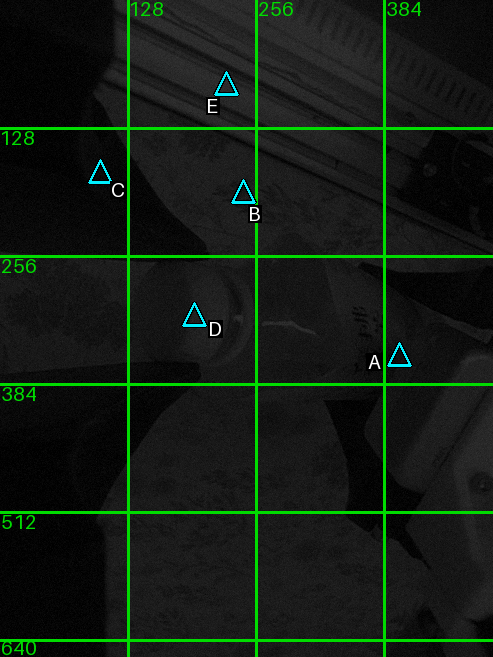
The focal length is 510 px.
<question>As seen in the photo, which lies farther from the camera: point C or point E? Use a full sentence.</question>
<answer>Looking at point C and point E, the one further back is point E.</answer>
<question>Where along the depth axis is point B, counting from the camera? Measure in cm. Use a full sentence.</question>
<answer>From where the picture was taken, point B is about 45.4 cm away.</answer>
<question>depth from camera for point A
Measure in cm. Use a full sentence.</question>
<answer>In this image, the depth of point A is roughly 20.2 cm.</answer>
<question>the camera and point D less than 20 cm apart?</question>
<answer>Yes.</answer>
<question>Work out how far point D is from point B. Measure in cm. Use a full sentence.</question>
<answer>The estimated distance from point B to point D is 33.6 cm.</answer>
